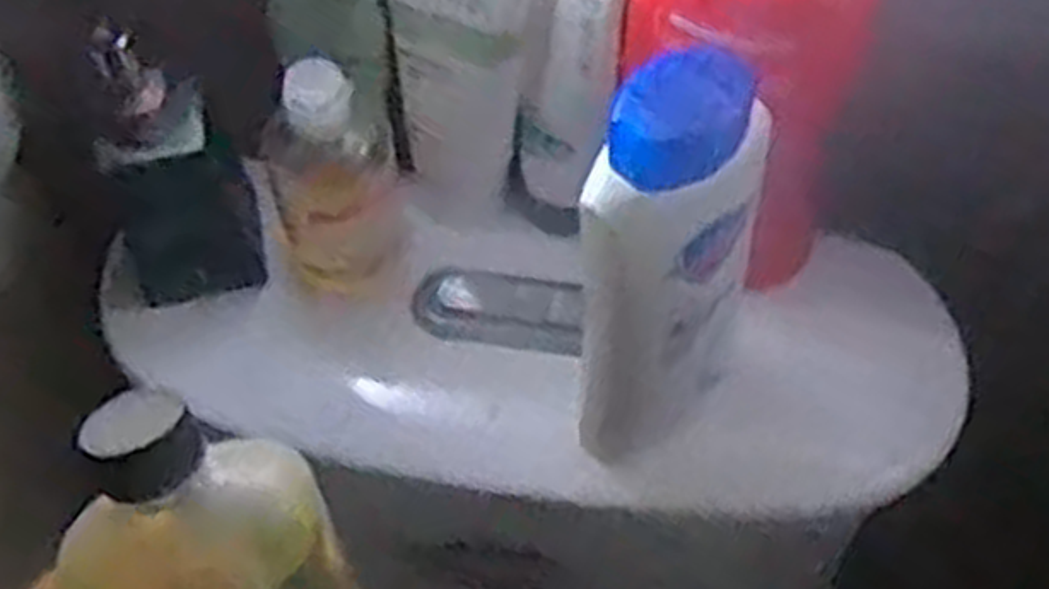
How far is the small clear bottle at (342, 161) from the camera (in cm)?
60.0
